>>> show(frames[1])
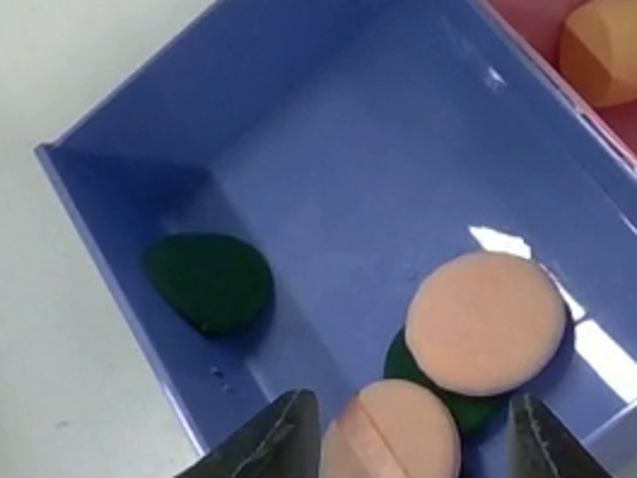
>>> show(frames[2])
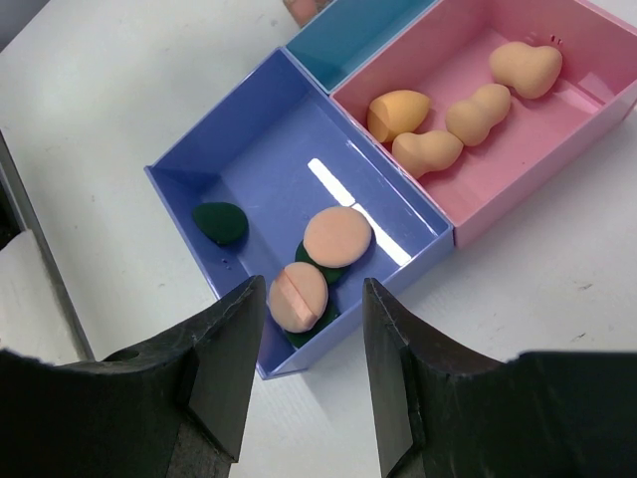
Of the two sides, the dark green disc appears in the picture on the left.
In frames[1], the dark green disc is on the left.
